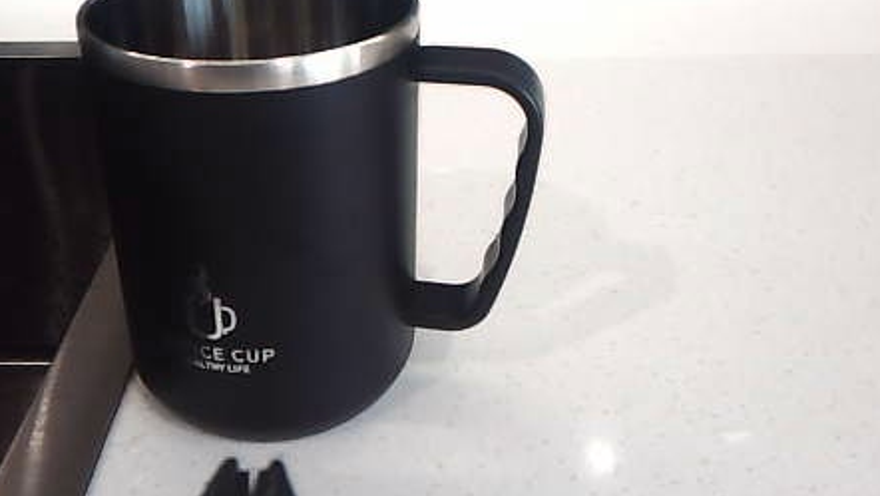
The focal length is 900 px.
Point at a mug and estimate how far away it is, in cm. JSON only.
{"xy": [263, 196], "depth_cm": 20.1}
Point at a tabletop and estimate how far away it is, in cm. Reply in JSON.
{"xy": [729, 329], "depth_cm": 27.8}
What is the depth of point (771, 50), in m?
0.482
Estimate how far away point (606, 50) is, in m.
0.487
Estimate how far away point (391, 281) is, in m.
0.232
